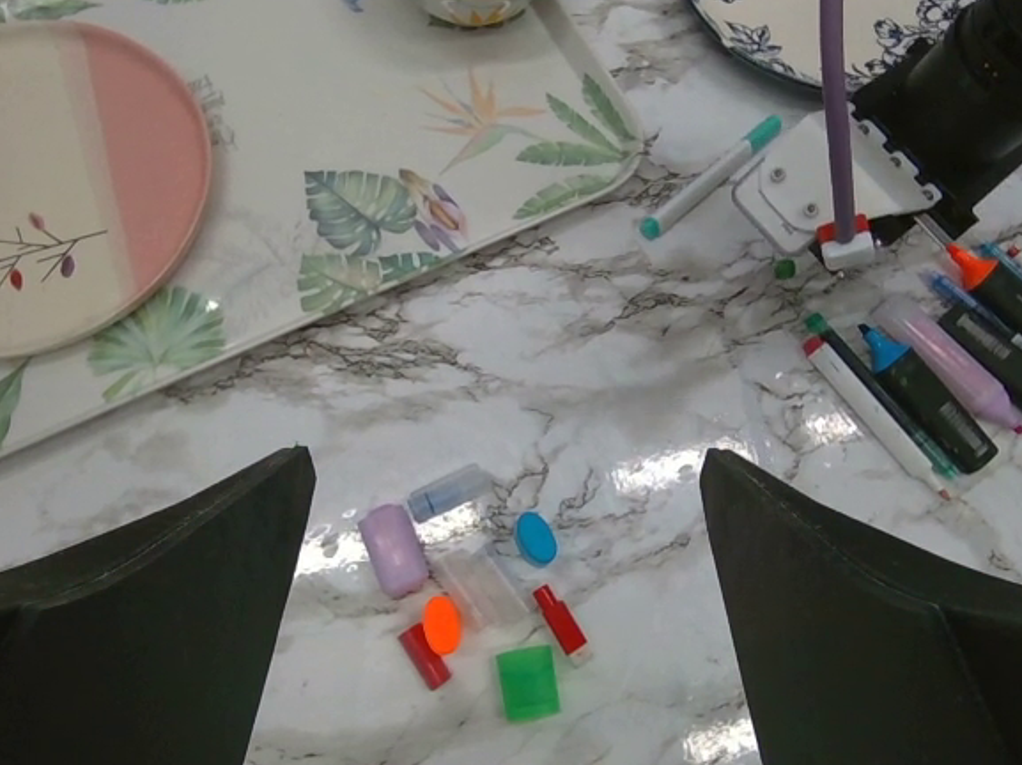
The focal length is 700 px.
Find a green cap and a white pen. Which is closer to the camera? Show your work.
Green cap: at (528, 687), depth ~ 32.3 cm
White pen: at (898, 445), depth ~ 37.6 cm
Comparison: 32.3 < 37.6
Closer to the camera: green cap
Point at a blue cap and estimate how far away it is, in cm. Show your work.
Pixel: (888, 351)
Endpoints: (869, 326), (893, 363)
Apparent size = sqrt((893 - 869)**2 + (363 - 326)**2) = 44 px
Actual size ~ 2.5 cm
Distance = focal length * actual size / apparent size = 700 * 2.5 / 44 = 39.8 cm
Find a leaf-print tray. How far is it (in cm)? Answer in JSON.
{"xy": [392, 140], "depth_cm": 41.7}
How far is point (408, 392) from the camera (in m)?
0.376
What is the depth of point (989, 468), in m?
0.384
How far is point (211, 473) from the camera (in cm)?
35.6
